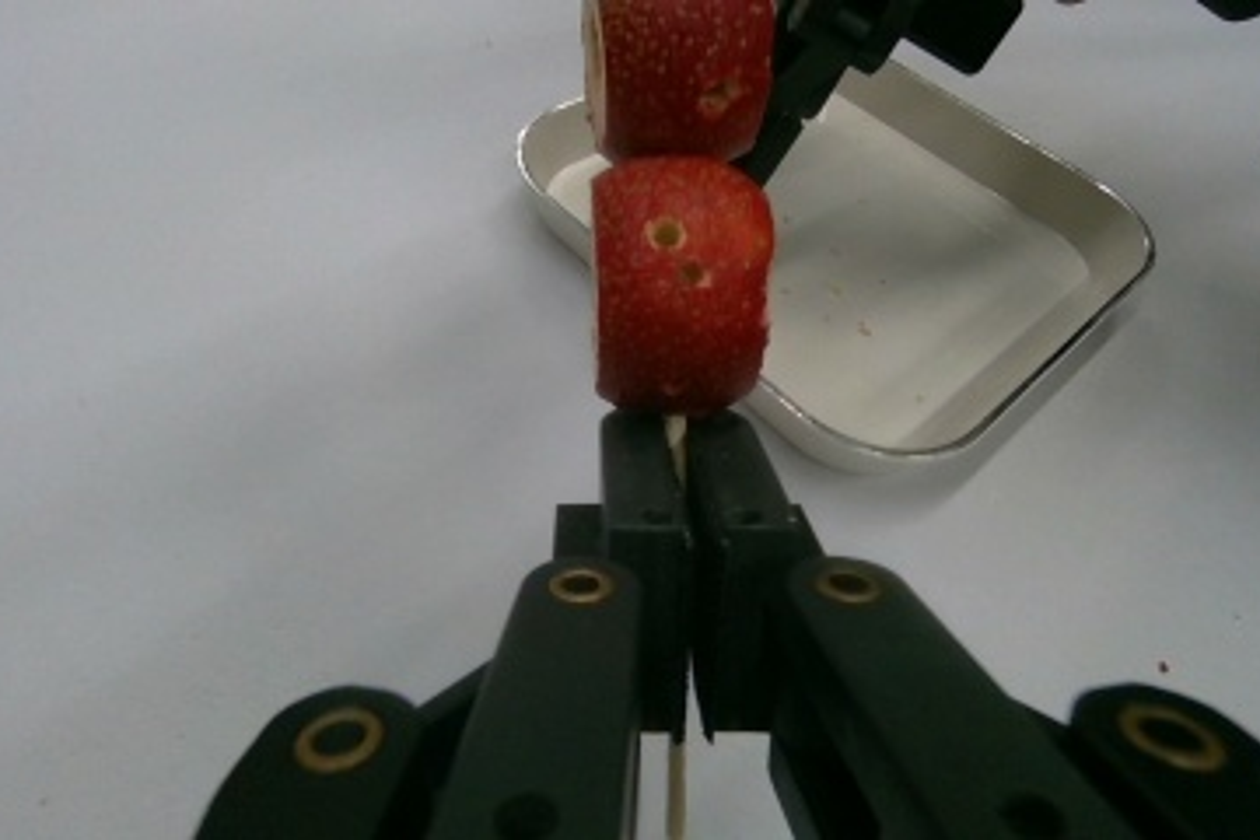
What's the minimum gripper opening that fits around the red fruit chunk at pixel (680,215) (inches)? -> 0.8
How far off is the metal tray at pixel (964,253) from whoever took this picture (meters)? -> 0.233
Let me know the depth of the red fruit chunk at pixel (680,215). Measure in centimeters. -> 8.5
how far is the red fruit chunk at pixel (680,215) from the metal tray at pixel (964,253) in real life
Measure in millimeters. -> 184
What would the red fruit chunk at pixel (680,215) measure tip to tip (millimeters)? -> 30
